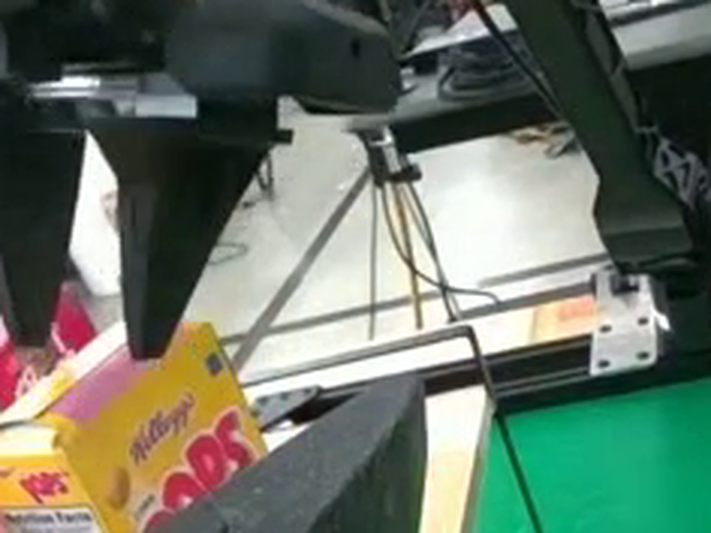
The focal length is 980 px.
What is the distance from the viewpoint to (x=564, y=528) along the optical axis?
58.3 cm

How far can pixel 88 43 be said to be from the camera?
0.298 meters

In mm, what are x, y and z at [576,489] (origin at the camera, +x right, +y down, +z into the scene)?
(142, 143, 611)

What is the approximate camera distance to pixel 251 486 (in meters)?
0.079

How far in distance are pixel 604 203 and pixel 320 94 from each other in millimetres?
389

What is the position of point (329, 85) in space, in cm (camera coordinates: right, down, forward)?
(-0.6, -5.1, 27.9)

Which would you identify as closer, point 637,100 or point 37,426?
point 37,426

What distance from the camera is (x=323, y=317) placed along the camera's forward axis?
3180 millimetres

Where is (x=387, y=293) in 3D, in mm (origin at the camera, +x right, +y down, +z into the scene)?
(117, 86, 3179)

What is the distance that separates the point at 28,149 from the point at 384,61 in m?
0.118

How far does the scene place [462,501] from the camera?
1.313 feet

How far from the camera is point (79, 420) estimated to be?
1.008 feet

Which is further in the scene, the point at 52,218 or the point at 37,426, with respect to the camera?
the point at 52,218

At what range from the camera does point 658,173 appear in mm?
604

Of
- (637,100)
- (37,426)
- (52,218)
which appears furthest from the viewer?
(637,100)

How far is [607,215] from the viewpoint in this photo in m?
0.631

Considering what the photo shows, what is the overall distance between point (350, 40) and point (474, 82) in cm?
87.8

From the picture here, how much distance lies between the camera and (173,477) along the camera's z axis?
0.340m

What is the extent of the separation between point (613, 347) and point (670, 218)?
13.6 cm

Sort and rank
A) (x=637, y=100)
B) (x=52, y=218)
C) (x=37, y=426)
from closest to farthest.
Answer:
(x=37, y=426) < (x=52, y=218) < (x=637, y=100)

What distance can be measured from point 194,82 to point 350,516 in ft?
0.701

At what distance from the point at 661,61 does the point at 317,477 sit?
101.8 centimetres
